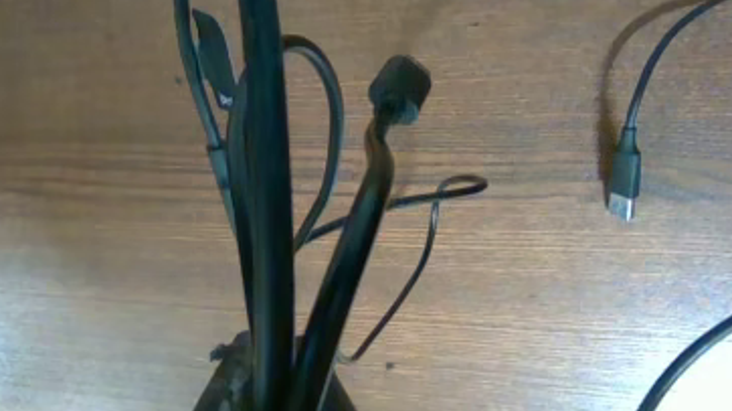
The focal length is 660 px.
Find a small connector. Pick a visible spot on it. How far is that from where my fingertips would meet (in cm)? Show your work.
Where the fingertips would meet: at (281, 367), depth ~ 9.5 cm
Small connector: at (623, 177), depth ~ 34.3 cm
Ahead = object depth - fingertip depth = 34.3 - 9.5 = 24.8 cm
Right of the fingertips ~ 17.9 cm
Down from the fingertips ~ -0.8 cm
Total distance = sqrt(ahead**2 + right**2 + down**2) = sqrt(24.8**2 + 17.9**2 + (-0.8)**2) = 30.6 cm
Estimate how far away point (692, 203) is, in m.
0.338
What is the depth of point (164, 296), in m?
0.430
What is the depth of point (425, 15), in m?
0.369
